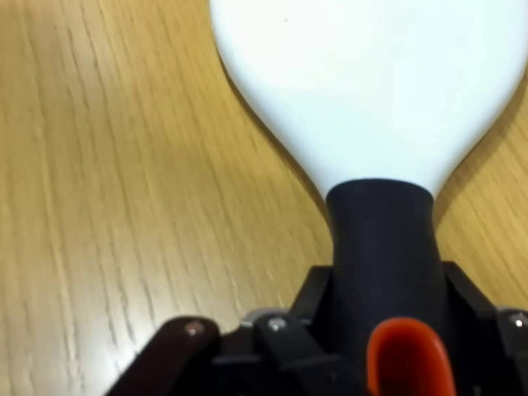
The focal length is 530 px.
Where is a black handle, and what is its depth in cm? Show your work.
Location: (388, 271)
Endpoints: (332, 283), (441, 264)
Apparent size = √((441 - 332)² + (283 - 264)²) = 111 px
Real size ≈ 3.2 cm
Distance from the camera = focal length · real size / apparent size = 530 · 3.2 / 111 = 15.3 cm
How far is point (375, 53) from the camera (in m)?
0.20
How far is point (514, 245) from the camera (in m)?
0.20
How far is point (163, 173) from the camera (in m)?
0.20
